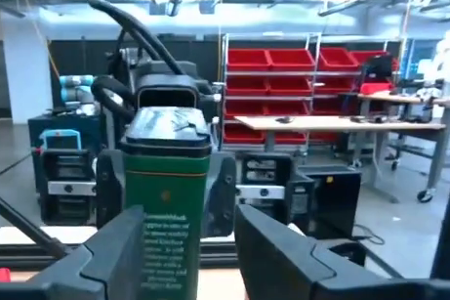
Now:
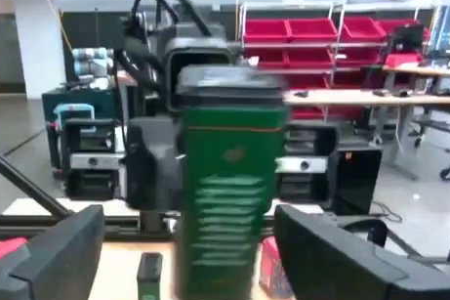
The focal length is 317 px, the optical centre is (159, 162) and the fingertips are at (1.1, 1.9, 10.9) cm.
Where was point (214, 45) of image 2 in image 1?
[180, 83]
